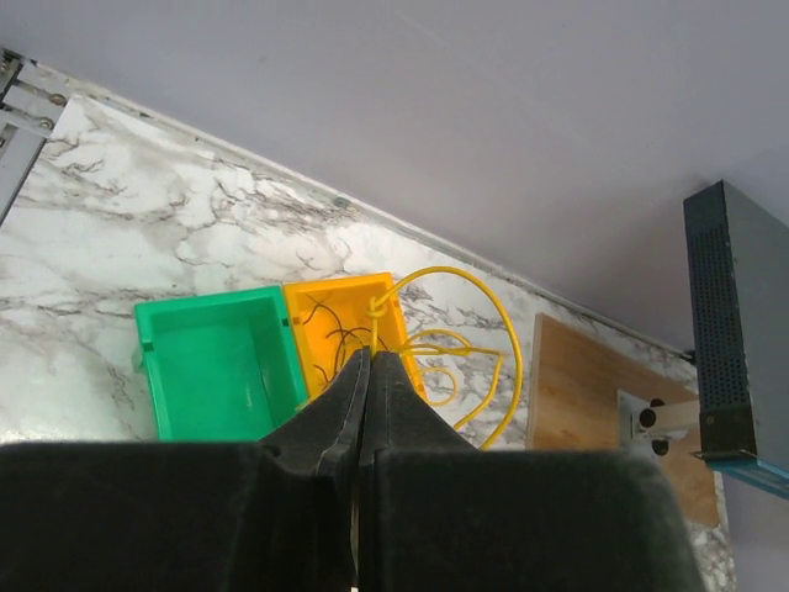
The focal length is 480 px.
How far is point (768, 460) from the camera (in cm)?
36.7
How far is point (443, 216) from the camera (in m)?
0.622
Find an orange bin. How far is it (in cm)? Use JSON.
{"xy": [327, 308], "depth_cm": 52.7}
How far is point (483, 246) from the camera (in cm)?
67.4
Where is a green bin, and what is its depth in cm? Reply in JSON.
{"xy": [220, 357], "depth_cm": 46.0}
